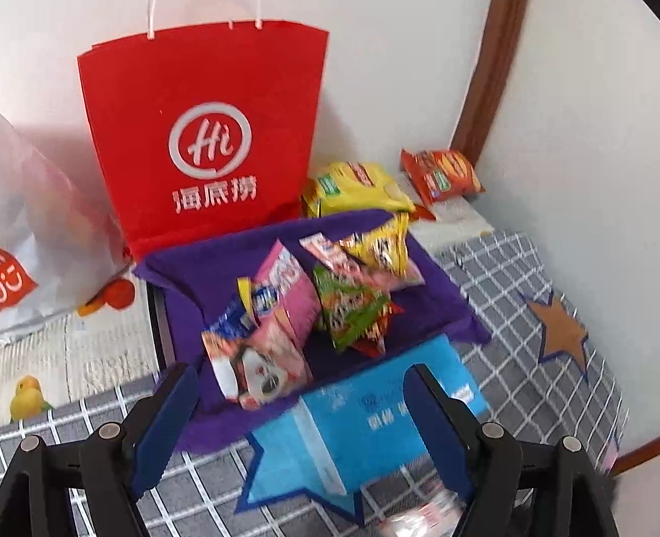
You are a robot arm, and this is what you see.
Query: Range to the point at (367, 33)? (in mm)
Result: I'd estimate 386 millimeters.
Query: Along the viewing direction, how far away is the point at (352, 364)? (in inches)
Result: Roughly 11.9 inches.
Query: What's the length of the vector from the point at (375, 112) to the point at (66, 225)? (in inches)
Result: Around 20.0 inches.
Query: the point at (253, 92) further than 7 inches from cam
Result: yes
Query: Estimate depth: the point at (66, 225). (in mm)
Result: The point at (66, 225) sits about 224 millimeters away.
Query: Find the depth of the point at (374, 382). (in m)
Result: Estimated at 0.238 meters.
